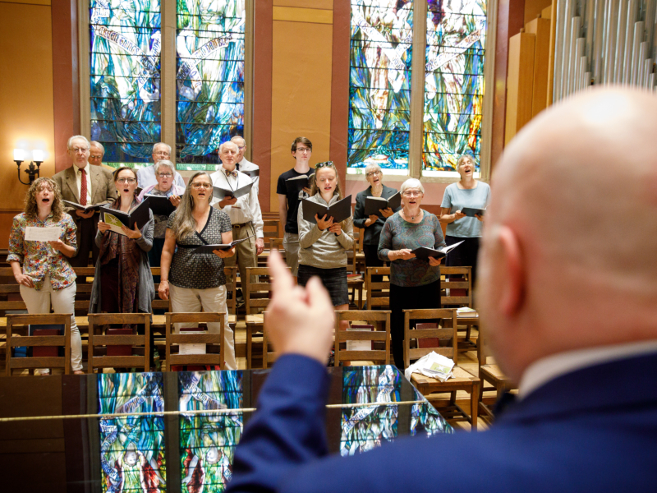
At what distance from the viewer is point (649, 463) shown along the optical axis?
1.20 feet

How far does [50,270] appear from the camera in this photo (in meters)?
4.24

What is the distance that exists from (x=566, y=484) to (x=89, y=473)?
6.65 ft

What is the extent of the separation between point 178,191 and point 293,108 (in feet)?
11.7

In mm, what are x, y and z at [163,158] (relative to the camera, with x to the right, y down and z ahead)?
(-1764, -937, 6010)

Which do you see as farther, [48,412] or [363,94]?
[363,94]

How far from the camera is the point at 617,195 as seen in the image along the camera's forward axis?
0.40 meters

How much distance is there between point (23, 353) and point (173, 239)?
1.67m

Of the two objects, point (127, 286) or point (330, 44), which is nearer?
point (127, 286)

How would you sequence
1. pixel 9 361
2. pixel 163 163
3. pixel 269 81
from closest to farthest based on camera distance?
pixel 9 361, pixel 163 163, pixel 269 81

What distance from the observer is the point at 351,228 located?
4.49 m

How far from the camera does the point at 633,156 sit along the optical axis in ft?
1.34

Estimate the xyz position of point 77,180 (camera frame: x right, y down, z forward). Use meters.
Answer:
(-2.70, -0.71, 6.04)

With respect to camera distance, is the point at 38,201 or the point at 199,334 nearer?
the point at 199,334

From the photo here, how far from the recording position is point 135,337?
12.0ft

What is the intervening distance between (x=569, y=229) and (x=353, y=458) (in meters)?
0.23

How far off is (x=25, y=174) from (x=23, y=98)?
1056 millimetres

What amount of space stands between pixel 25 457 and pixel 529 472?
2217mm

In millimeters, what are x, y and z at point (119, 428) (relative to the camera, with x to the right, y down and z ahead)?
(-884, 769, 2372)

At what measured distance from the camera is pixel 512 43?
29.0 ft

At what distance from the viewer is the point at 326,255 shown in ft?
14.0

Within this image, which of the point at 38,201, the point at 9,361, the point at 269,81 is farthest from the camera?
the point at 269,81

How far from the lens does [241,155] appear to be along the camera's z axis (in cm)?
640
